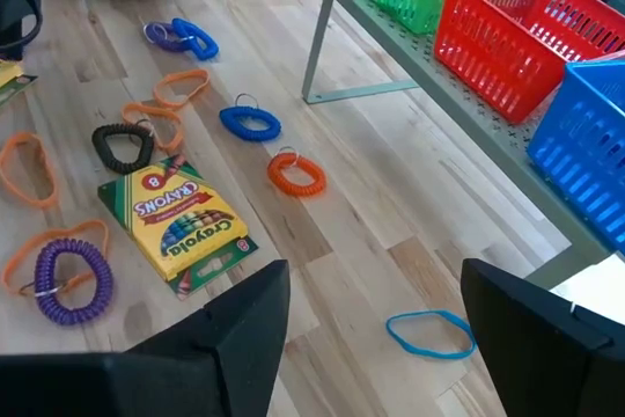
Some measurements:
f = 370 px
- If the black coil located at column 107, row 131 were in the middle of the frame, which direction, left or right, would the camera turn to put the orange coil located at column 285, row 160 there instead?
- right
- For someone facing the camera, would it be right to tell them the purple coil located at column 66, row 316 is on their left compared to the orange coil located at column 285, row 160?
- no
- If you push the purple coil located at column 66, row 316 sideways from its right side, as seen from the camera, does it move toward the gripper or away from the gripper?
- away from the gripper
